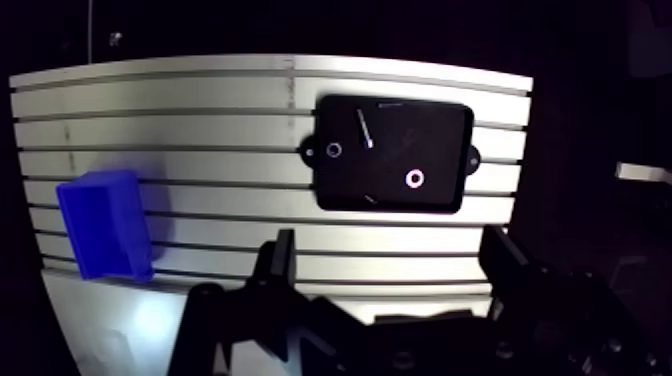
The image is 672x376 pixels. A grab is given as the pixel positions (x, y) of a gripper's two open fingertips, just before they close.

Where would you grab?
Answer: [[349, 132], [379, 128]]

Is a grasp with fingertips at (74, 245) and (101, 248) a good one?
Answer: Yes

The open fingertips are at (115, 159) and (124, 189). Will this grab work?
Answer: No

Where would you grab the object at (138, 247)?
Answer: [[92, 160], [104, 195]]

